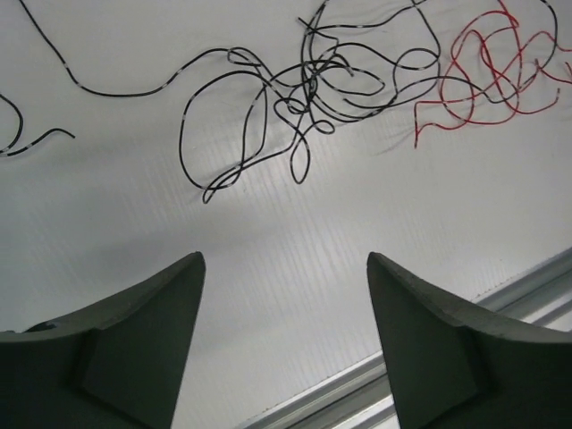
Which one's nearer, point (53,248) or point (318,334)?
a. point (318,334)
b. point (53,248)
b.
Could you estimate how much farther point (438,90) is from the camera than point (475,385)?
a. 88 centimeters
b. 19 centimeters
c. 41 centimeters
b.
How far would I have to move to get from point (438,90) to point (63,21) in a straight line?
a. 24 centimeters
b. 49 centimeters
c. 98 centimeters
a.
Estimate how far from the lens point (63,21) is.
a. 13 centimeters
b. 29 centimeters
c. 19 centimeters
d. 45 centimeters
c.
